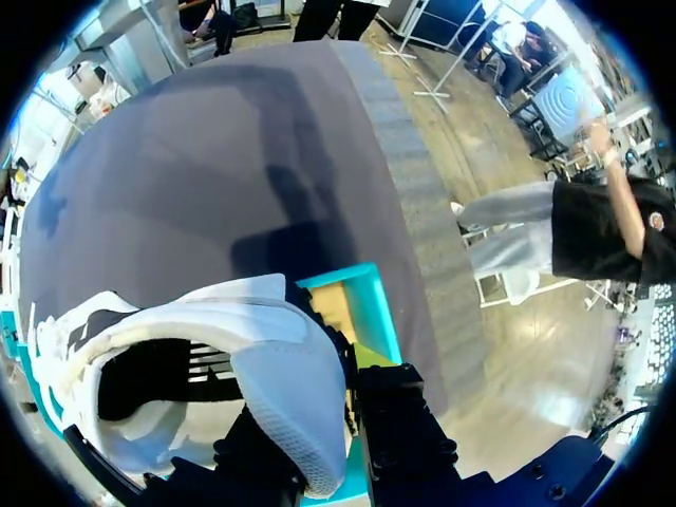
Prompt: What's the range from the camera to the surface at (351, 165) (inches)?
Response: ~14.2 inches

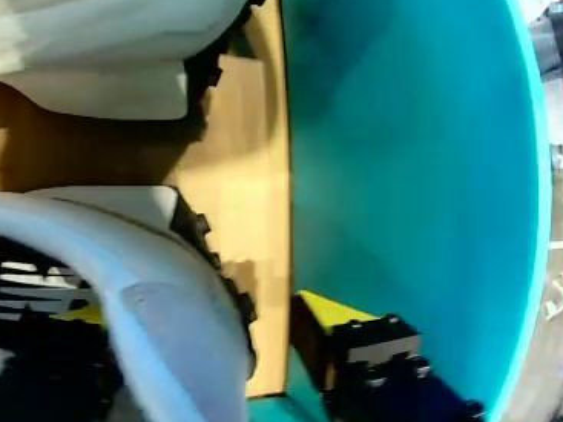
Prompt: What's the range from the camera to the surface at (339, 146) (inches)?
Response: ~5.4 inches

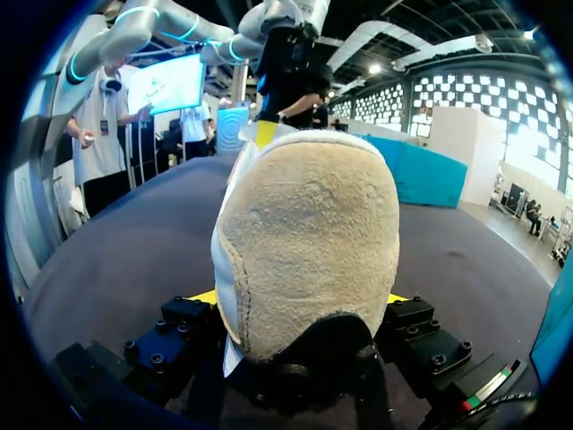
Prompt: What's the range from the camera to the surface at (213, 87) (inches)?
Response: ~179.2 inches

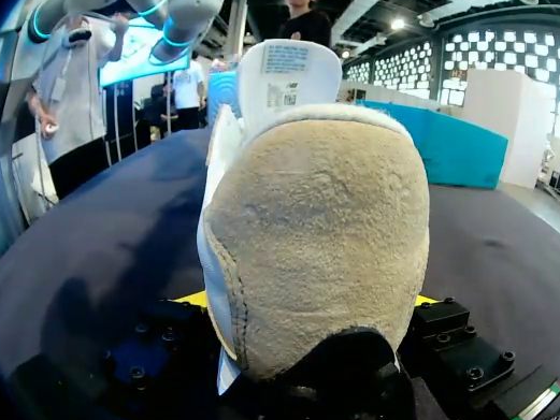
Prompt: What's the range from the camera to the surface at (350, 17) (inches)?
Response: ~183.0 inches

